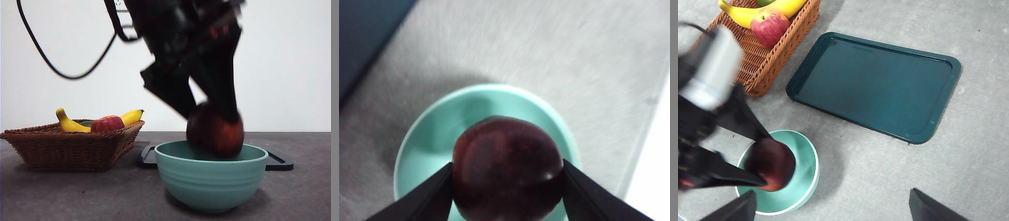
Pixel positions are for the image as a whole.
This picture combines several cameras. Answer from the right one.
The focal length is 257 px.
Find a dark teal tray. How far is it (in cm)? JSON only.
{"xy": [874, 84], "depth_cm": 43.4}
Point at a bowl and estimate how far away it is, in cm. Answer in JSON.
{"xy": [805, 170], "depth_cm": 38.4}
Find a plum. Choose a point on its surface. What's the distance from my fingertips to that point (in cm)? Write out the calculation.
Where the fingertips would meet: at (834, 197), depth: about 12.3 cm
Plum: at (772, 163), depth: about 30.2 cm
Forward = object depth - fingertip depth = 30.2 - 12.3 = 17.9 cm
Right of the fingertips: about -7.2 cm
Down from the fingertips: about 0.3 cm
Straight-line distance = sqrt(forward^2 + right^2 + down^2) = sqrt(17.9^2 + (-7.2)^2 + 0.3^2) = 19.3 cm
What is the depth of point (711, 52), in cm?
20.7
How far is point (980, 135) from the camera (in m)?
0.358
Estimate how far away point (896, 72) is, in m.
0.434
